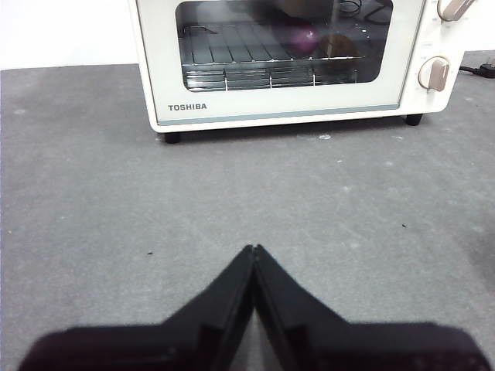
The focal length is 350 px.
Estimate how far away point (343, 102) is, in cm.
41.9
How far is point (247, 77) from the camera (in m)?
0.385
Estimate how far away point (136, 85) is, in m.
0.598
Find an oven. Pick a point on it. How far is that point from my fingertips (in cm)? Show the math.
Where the fingertips would meet: at (256, 270), depth ≈ 12.3 cm
Oven: at (226, 63), depth ≈ 37.2 cm
Forward = object depth − fingertip depth = 37.2 − 12.3 = 24.9 cm
Right of the fingertips ≈ -3.0 cm
Down from the fingertips ≈ -15.9 cm
Distance = √(forward² + right² + down²) = √(24.9² + (-3.0)² + (-15.9)²) = 29.7 cm
